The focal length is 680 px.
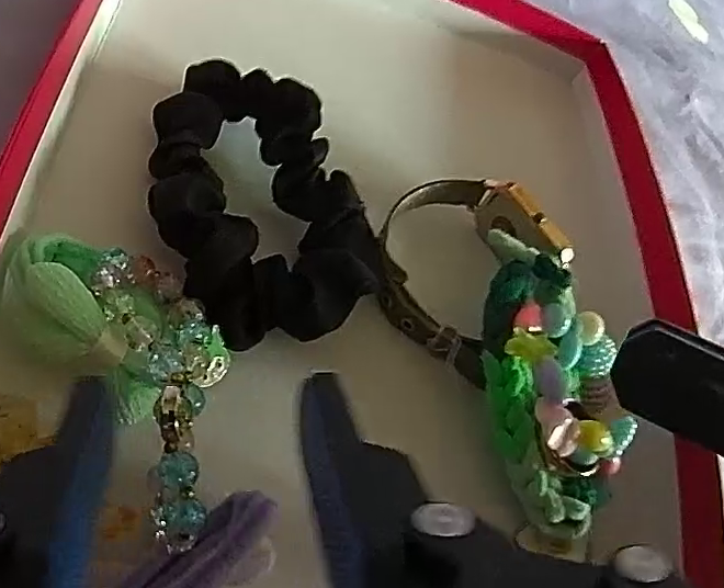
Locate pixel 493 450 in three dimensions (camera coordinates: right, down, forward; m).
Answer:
(0.039, 0.045, 0.191)

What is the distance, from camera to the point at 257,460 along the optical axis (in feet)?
0.526

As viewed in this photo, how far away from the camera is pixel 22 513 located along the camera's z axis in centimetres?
7.7

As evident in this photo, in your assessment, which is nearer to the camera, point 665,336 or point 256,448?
point 665,336

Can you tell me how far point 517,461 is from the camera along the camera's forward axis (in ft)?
0.579

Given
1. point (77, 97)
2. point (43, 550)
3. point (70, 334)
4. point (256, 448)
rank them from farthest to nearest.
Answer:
point (77, 97) > point (256, 448) > point (70, 334) > point (43, 550)

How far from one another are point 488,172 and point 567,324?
0.081m

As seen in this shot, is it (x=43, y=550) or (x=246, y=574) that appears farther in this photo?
(x=246, y=574)

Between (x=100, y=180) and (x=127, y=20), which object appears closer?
(x=100, y=180)

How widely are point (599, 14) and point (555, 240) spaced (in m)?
0.205

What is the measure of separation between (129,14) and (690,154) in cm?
28.3

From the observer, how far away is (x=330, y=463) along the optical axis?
0.330 ft

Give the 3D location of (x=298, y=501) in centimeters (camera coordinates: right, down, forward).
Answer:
(-1.4, 5.1, 16.0)

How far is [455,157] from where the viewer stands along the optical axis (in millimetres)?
244

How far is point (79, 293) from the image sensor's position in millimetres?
139

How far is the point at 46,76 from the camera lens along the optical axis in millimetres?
155

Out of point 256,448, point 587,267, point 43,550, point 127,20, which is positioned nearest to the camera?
point 43,550

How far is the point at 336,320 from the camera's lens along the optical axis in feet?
0.548

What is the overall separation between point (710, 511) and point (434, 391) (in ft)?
0.324

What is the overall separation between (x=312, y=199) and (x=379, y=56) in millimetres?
97

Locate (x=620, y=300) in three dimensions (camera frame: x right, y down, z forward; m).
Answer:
(0.098, 0.004, 0.241)

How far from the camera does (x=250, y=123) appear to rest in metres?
0.201

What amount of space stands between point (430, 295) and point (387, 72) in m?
0.094
